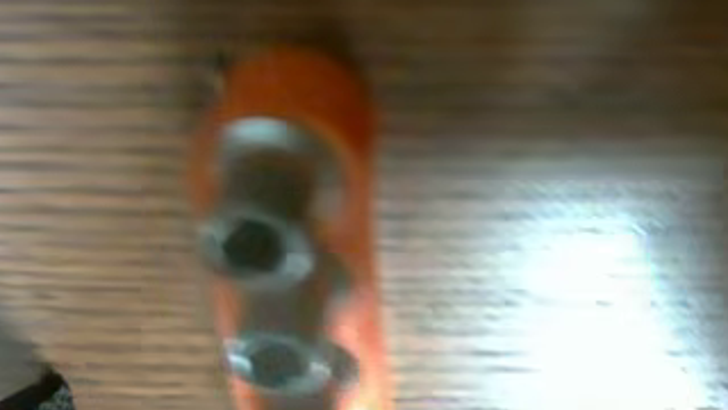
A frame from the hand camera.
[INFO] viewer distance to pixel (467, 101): 0.07m.
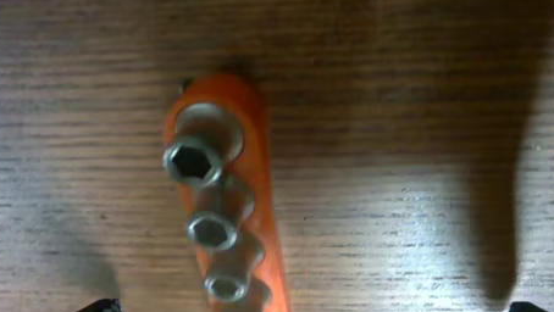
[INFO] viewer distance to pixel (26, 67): 0.08m.
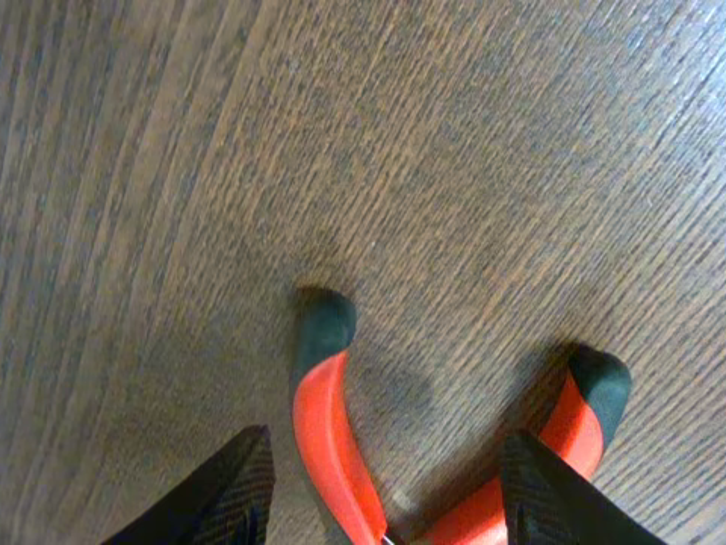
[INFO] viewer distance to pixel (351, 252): 0.10m.
